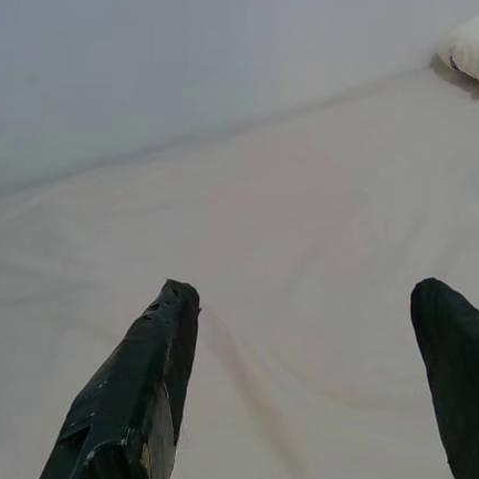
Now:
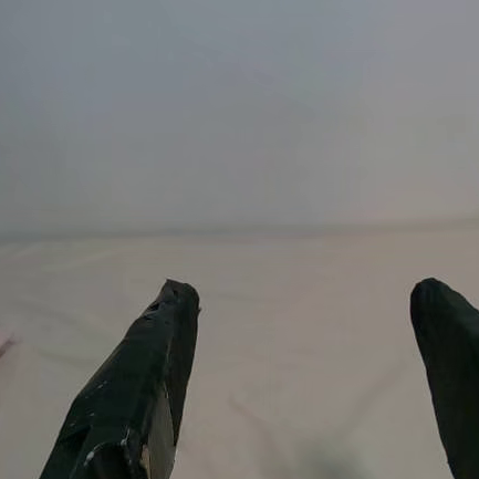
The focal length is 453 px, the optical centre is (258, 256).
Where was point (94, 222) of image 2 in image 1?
[15, 172]
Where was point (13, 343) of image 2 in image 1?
out of view
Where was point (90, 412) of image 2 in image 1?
on the gripper
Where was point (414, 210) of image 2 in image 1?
[336, 79]
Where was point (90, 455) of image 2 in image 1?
on the gripper
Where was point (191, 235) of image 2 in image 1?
[118, 160]
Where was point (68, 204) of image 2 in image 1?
out of view
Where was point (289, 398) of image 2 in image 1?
[230, 279]
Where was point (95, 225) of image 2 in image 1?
[17, 174]
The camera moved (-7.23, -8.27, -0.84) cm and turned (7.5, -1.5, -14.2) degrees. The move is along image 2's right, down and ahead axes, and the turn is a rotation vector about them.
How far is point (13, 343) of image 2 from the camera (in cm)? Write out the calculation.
In image 1: out of view, so can't triangulate
Depth by eye ≈ 64.4 cm
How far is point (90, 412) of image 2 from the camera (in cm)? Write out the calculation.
In image 1: it moves with the camera, so can't triangulate
Depth by eye ≈ 6.4 cm
